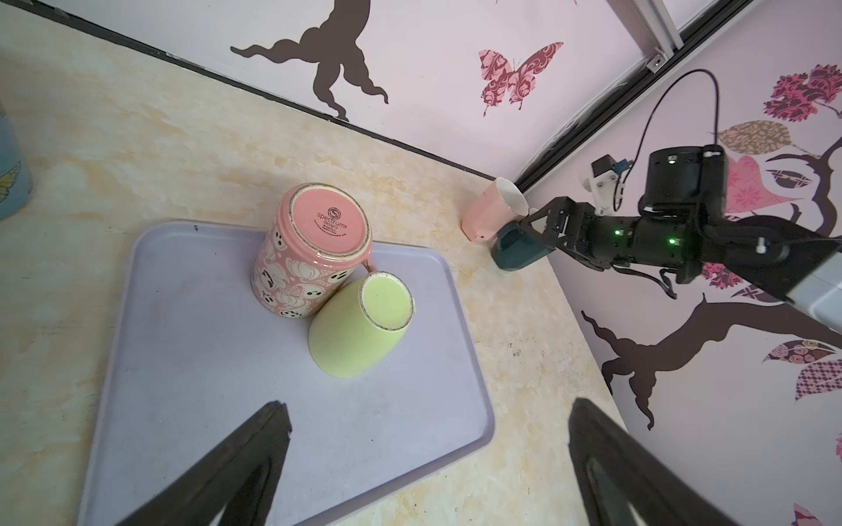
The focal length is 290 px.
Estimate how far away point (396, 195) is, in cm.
52.0
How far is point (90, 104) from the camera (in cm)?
30.0
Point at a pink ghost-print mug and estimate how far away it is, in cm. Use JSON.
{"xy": [317, 243], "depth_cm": 24.2}
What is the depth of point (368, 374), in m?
0.334
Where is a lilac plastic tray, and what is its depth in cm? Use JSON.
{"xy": [206, 357], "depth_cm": 25.6}
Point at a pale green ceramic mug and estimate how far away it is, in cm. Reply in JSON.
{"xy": [361, 324], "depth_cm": 25.4}
